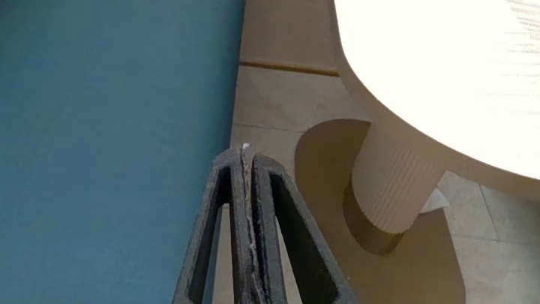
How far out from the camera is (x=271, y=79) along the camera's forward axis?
5.694 feet

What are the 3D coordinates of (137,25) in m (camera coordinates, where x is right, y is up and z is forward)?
(-0.256, 0.244, 0.939)

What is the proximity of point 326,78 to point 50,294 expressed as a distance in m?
1.405

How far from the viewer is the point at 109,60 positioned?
850 millimetres

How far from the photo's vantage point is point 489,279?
1.289 metres

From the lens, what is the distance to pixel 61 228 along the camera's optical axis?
1.895ft

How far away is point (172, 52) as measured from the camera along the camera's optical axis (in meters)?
0.890

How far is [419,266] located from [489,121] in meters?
0.893

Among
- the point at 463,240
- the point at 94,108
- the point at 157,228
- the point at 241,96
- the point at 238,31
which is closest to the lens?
the point at 157,228

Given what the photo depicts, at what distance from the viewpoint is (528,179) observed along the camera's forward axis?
14.06 inches

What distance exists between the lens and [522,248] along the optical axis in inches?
54.24

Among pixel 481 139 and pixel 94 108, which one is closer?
pixel 481 139

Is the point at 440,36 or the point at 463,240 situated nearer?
the point at 440,36

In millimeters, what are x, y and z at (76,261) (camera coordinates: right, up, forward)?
(-229, -129, 548)

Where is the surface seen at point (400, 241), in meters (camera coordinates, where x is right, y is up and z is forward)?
(0.310, -0.218, 1.227)

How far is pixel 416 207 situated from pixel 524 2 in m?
0.625

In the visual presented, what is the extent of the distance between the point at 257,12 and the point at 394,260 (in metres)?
0.911

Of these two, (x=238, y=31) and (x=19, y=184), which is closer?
(x=19, y=184)

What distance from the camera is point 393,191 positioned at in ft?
3.611

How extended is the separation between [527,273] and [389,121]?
1.139 meters

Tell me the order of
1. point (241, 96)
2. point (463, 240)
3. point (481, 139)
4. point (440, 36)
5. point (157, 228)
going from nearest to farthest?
point (481, 139)
point (440, 36)
point (157, 228)
point (463, 240)
point (241, 96)

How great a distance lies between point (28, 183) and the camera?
62.0 cm

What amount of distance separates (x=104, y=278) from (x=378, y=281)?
0.779m
